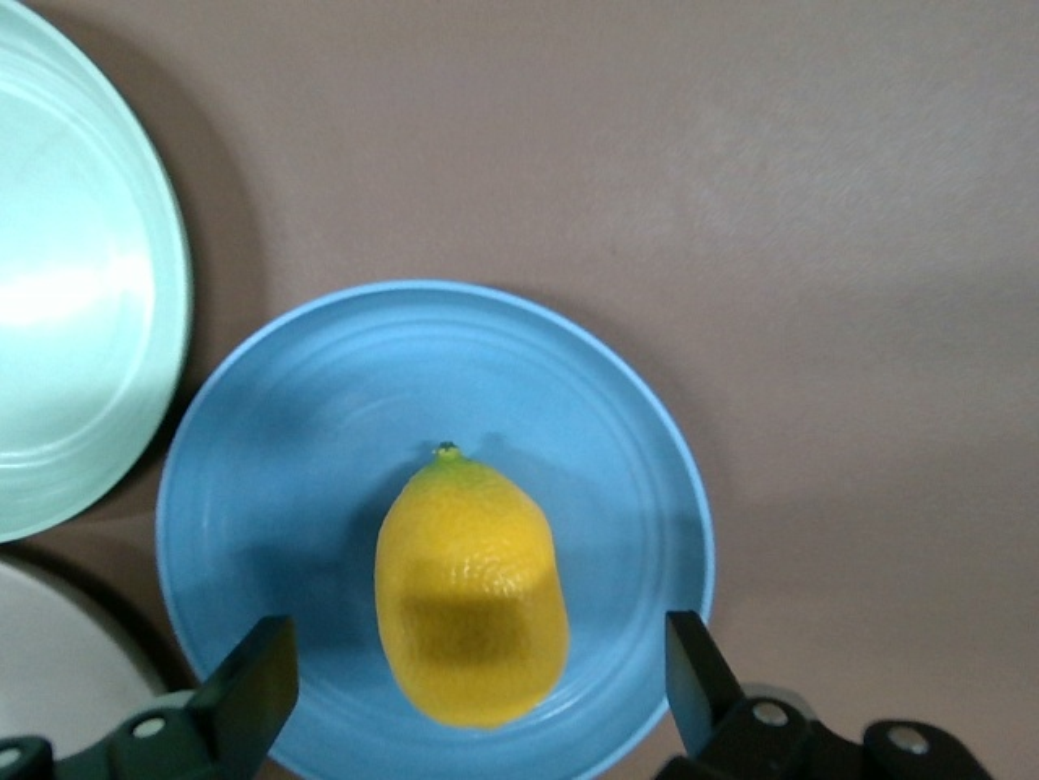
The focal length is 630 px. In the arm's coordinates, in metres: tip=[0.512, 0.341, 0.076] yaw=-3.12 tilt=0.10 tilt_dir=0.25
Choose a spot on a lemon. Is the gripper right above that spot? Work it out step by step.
Lemon: pixel (471, 589)
Going straight down, the gripper lands at: (488, 600)
Gap right in the picture ≈ -0.005 m
Gap up in the picture ≈ 0.003 m
Picture right, in the arm's axes = (cos(yaw), sin(yaw)) = (cos(-3.12), sin(-3.12)) = (-1.000, -0.022)
Picture up, in the arm's axes = (-sin(yaw), cos(yaw)) = (0.022, -1.000)
Move = gap right · picture right + gap up · picture up = -0.005 · (-1.000, -0.022) + 0.003 · (0.022, -1.000) = (0.005, -0.003) m
New position = tip + move = (0.512, 0.341) + (0.005, -0.003) = (0.517, 0.338) m
Distance to move = √(0.005² + (-0.003)²) = 0.006 m
Lined up (within 0.02 m)? 0.006 < 0.02, so yes
